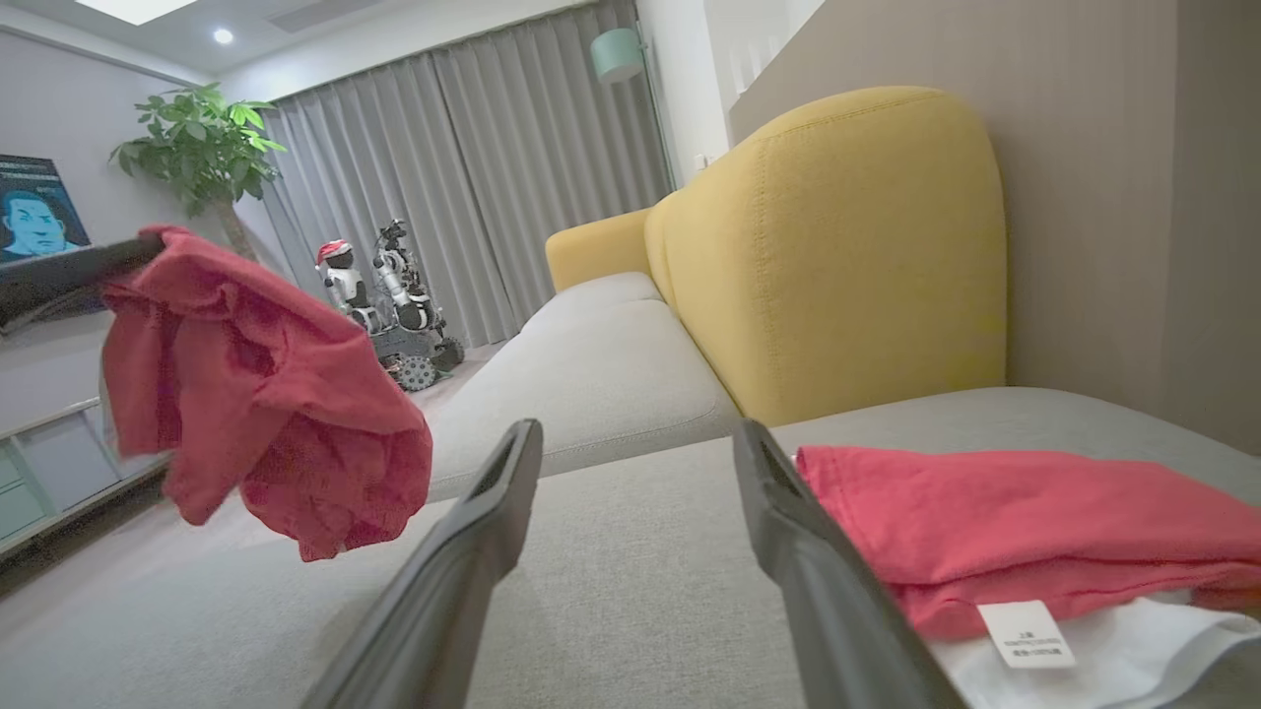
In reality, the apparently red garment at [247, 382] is 5.3 inches wide.
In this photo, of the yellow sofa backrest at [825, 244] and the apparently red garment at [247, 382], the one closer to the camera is the apparently red garment.
